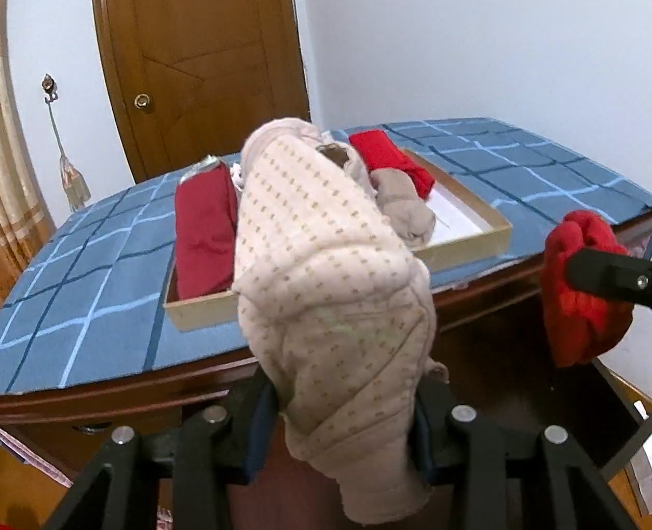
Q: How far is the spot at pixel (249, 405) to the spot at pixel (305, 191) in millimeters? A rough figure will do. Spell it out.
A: sixty-one millimetres
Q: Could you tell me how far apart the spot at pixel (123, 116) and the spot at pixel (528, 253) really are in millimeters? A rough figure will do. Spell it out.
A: one thousand two hundred sixty-nine millimetres
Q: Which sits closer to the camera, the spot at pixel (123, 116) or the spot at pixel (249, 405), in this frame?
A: the spot at pixel (249, 405)
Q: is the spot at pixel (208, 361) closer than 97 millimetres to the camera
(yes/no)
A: no
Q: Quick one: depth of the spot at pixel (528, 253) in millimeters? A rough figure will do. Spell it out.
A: two hundred thirty-six millimetres
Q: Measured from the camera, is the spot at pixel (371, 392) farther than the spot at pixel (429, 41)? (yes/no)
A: no
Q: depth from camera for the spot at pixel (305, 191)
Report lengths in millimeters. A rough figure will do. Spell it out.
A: eighty-seven millimetres
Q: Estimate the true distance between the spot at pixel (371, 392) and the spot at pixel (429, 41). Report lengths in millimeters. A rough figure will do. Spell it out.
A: nine hundred thirty-nine millimetres
